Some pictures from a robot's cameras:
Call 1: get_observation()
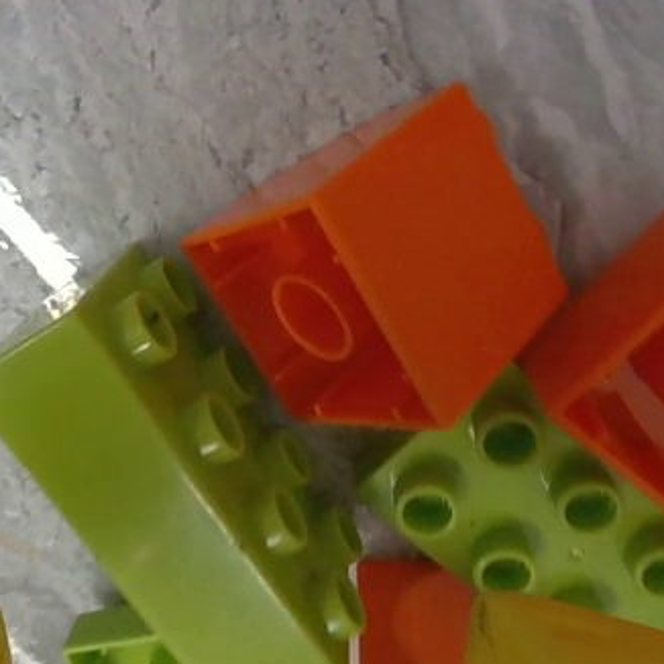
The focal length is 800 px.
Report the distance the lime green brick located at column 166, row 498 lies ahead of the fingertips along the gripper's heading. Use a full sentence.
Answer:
Along the gripper's pointing direction, the lime green brick located at column 166, row 498 lies ahead of the fingertips by 1.2 cm.
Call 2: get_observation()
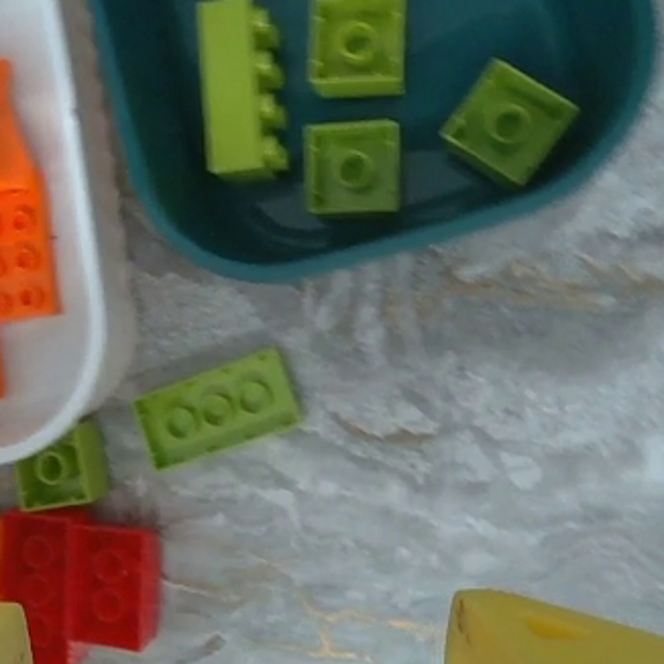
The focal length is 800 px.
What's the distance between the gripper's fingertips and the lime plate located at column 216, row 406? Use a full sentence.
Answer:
The gap from the gripper tips to the lime plate located at column 216, row 406 is around 22.4 cm.
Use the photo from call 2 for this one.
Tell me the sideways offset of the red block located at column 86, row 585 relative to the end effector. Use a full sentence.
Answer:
Taken left-right from the claw, the red block located at column 86, row 585 is located 5.8 cm left.
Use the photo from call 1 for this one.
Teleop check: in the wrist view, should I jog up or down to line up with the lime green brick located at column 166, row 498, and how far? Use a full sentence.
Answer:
Looking through the wrist camera, the vertical separation between the gripper's forward line and the lime green brick located at column 166, row 498 is 1.1 cm up.
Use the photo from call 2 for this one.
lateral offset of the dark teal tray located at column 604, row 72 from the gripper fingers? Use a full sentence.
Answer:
The side-to-side move that centers the gripper on the dark teal tray located at column 604, row 72 is 11.9 cm right.
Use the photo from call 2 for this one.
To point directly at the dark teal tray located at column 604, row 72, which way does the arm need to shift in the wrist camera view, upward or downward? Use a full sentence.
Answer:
In the gripper's camera frame, the direction toward the dark teal tray located at column 604, row 72 is up.
